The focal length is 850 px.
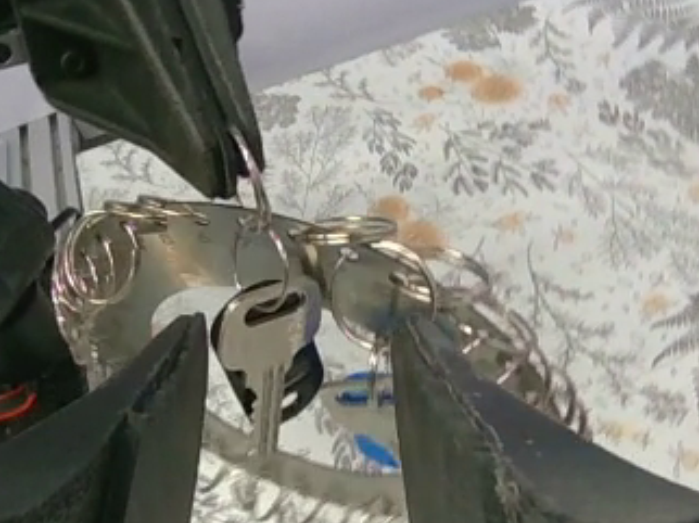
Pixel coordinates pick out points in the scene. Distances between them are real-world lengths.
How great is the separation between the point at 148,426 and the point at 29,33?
143 mm

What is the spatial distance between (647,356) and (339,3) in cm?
47.0

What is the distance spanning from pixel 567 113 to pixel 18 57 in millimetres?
529

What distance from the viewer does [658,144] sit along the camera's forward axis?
63.7cm

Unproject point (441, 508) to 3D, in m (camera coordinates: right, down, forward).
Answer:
(0.010, 0.027, 0.096)

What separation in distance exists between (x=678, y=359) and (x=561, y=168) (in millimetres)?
183

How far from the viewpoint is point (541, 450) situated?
89 mm

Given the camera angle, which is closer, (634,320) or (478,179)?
(634,320)

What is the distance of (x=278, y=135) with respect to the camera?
71.9 centimetres

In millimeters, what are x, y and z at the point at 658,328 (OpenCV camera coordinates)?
(187, 40, 528)

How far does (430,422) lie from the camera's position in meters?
0.103

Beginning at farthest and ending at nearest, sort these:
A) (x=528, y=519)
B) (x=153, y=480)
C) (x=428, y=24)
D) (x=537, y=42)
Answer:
1. (x=428, y=24)
2. (x=537, y=42)
3. (x=153, y=480)
4. (x=528, y=519)

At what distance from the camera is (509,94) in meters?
0.707

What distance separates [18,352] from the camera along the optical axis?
53.9cm

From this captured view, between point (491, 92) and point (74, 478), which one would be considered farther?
point (491, 92)

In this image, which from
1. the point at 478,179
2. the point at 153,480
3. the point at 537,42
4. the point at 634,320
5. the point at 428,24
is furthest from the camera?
the point at 428,24

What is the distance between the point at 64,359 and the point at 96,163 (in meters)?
0.230

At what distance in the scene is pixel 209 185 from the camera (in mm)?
168

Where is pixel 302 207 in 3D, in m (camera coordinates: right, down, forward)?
(-0.037, -0.042, 0.653)

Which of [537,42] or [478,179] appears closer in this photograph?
[478,179]

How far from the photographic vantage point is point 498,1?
874mm

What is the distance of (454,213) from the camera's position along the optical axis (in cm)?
62.3

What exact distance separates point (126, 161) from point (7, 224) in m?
0.249
